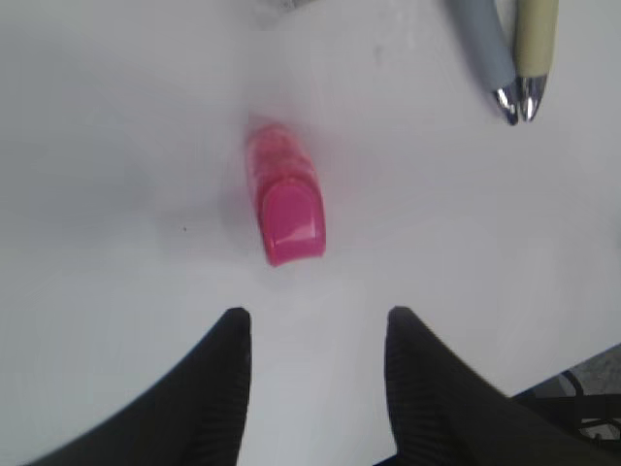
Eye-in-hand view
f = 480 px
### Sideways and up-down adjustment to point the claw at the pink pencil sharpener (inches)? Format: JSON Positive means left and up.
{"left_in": 0.4, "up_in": 1.1}

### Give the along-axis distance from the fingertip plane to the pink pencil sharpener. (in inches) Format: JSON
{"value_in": 0.8}

